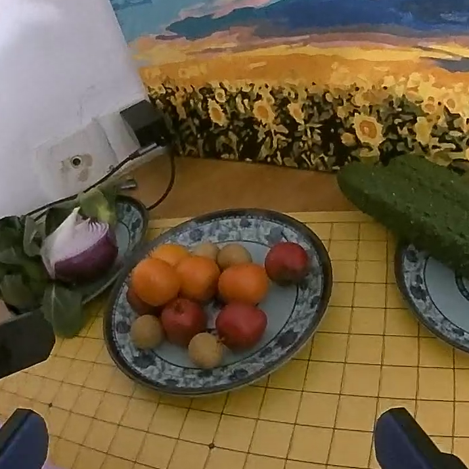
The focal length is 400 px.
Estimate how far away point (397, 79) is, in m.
0.265
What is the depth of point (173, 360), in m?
0.279
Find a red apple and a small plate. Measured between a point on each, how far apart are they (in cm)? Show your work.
Red apple: at (239, 324), depth ≈ 25.1 cm
Small plate: at (294, 309), depth ≈ 27.4 cm
Gap across the image ≈ 4.1 cm
Depth gap = 27.4 − 25.1 = 2.3 cm
Total distance = √(gap across the image² + depth gap²) = √(4.1² + 2.3²) = 4.7 cm
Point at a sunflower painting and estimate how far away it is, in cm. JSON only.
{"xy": [309, 10], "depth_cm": 26.2}
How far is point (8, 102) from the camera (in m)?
0.402
